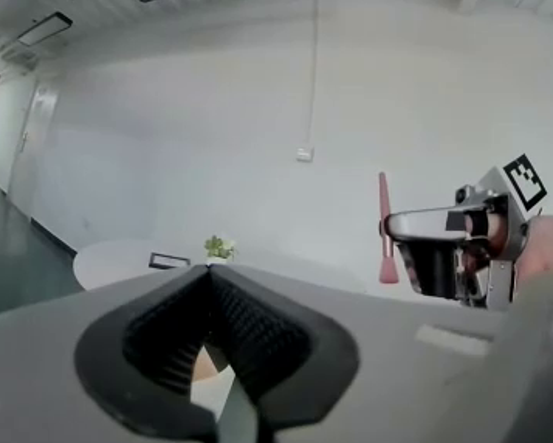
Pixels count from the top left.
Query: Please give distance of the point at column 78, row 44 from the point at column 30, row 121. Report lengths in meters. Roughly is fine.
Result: Around 1.5 m.
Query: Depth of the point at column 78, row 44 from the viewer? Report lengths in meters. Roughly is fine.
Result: 1.7 m from the camera.
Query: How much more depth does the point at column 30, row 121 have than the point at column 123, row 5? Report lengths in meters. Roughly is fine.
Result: About 0.7 m.
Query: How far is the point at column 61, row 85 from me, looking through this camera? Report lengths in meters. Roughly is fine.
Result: 1.8 m, roughly.
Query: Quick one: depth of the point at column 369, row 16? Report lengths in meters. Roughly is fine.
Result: 1.2 m.
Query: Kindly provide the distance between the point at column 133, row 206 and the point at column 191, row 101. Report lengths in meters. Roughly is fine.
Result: I'd say 1.0 m.
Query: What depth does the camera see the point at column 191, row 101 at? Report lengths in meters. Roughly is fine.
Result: The camera is 1.5 m from the point at column 191, row 101.
